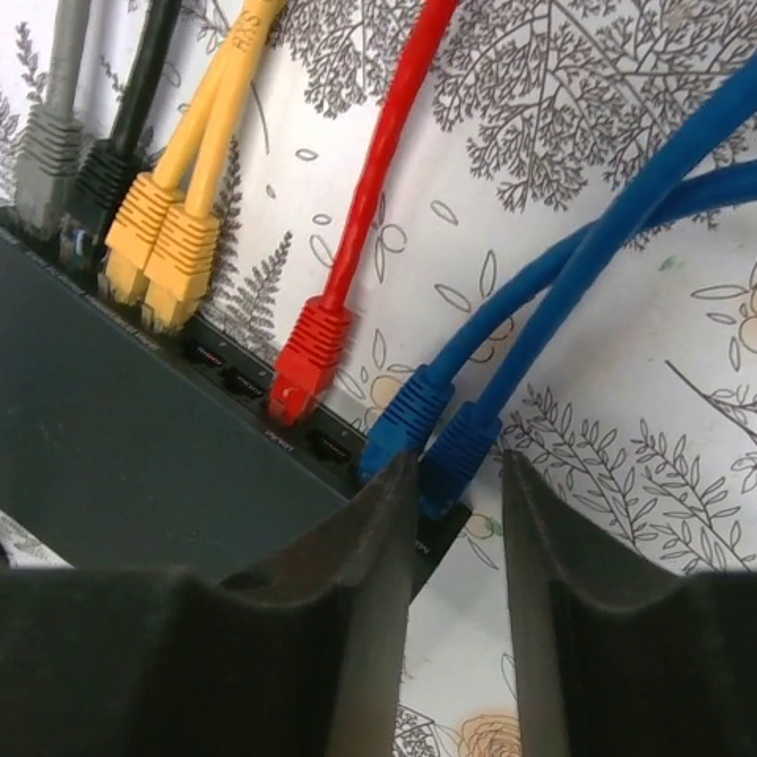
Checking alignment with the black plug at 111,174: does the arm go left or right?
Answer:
left
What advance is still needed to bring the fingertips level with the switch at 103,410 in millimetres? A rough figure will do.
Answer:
23 mm
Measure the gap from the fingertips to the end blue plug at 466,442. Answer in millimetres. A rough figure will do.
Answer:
7 mm
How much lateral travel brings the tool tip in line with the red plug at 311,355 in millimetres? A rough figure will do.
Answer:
left: 36 mm
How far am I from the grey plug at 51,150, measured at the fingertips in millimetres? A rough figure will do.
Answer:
138 mm
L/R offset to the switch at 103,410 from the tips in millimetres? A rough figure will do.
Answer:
left: 99 mm
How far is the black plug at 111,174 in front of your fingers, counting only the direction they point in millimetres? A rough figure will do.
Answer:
61 mm
